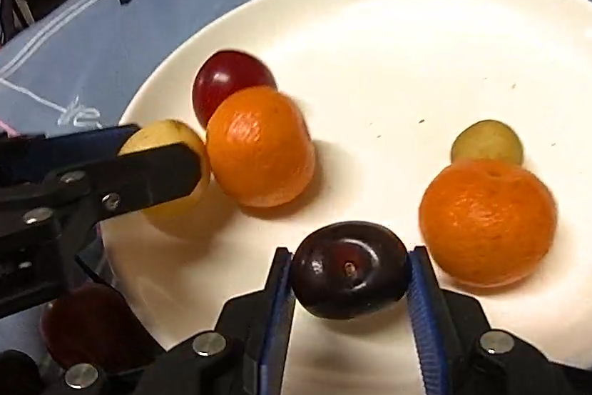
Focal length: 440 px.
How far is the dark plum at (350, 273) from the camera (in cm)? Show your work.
Physical span ≈ 2.4 cm
Edges: (336, 224), (362, 314)
Span in pixels = √((362 - 336)² + (314 - 224)²) = 94 px
Distance = focal length · physical span / span in pixels = 440 · 2.4 / 94 = 11.2 cm
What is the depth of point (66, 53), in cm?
34.4
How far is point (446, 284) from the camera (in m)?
0.140
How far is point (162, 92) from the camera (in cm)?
21.2
